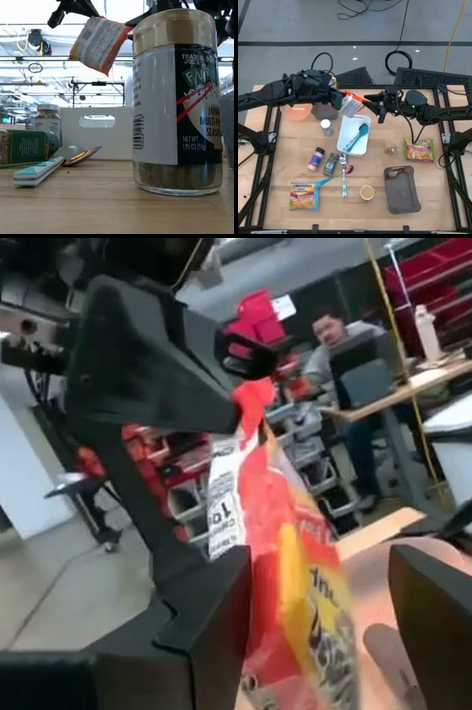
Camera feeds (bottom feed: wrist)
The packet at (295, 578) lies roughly 0.9 cm from the fingertips.
